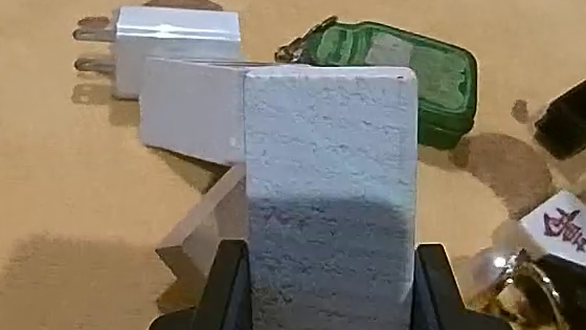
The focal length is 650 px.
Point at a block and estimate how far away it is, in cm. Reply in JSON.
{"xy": [328, 136], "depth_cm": 11.0}
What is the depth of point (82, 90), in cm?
22.4
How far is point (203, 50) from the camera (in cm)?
21.3
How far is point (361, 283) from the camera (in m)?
0.109
